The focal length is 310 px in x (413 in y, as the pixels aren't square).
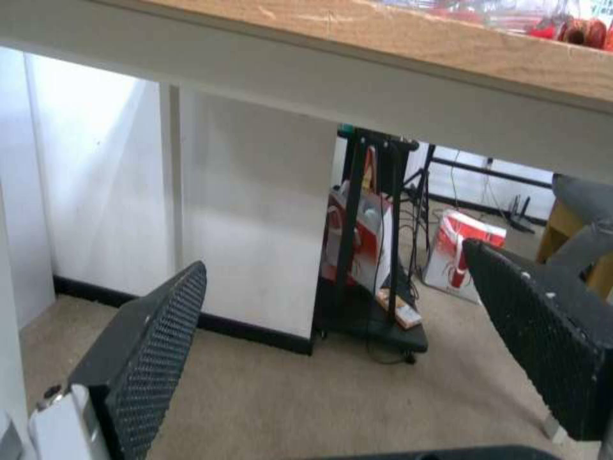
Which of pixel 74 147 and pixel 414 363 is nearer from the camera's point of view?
pixel 74 147

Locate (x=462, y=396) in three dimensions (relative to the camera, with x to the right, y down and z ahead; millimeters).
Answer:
(522, 409, 1055)

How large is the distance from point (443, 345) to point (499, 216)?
2.187m

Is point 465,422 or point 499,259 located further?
point 465,422

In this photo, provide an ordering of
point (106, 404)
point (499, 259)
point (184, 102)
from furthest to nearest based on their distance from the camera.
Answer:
point (184, 102), point (499, 259), point (106, 404)

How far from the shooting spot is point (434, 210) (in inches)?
110.86

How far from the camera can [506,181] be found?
9.356 feet

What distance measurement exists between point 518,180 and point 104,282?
3073 millimetres

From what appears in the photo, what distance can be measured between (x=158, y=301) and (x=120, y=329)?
1.1cm

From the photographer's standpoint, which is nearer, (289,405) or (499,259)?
(499,259)

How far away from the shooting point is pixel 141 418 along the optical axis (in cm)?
7.9

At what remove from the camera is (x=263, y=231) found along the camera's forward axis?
958mm

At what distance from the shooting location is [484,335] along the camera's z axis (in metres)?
1.360

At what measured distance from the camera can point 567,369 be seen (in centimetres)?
7.3

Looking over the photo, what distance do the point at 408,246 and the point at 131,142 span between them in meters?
1.587

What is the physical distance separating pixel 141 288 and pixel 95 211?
0.766 feet

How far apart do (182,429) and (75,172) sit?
2.190 feet

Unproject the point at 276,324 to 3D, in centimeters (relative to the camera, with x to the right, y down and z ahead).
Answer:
(-11.0, 22.6, 105.4)

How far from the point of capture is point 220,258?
99.5 centimetres

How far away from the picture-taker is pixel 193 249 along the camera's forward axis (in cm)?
99.2

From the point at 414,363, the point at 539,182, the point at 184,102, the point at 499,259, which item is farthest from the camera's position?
the point at 539,182

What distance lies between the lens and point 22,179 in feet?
2.822

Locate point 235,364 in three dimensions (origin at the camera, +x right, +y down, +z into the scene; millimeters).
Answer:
(-229, 304, 979)
